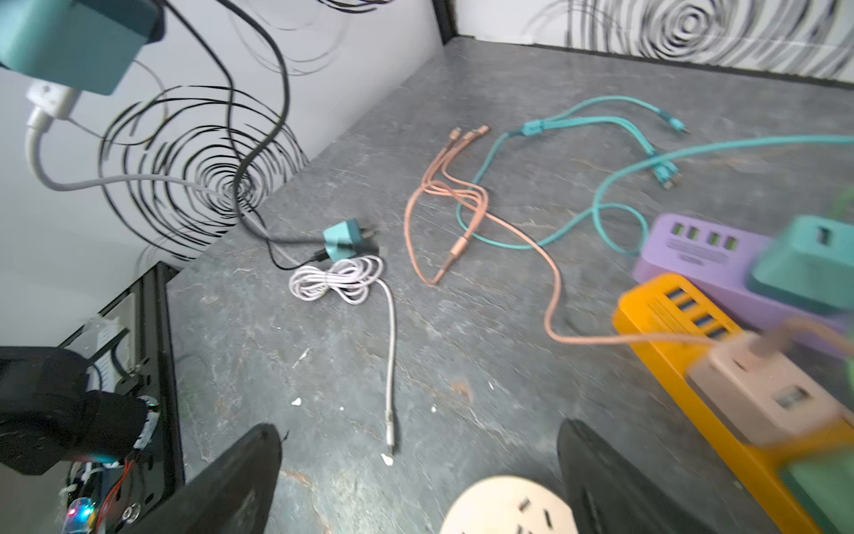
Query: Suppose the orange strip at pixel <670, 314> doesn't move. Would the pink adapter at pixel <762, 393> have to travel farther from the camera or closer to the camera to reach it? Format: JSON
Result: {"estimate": "farther"}
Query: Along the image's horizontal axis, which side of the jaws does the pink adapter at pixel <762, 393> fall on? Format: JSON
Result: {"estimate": "right"}
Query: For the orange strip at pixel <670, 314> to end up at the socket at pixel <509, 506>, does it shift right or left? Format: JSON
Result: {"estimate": "left"}
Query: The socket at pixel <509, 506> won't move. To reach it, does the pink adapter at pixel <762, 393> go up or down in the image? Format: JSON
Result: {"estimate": "down"}
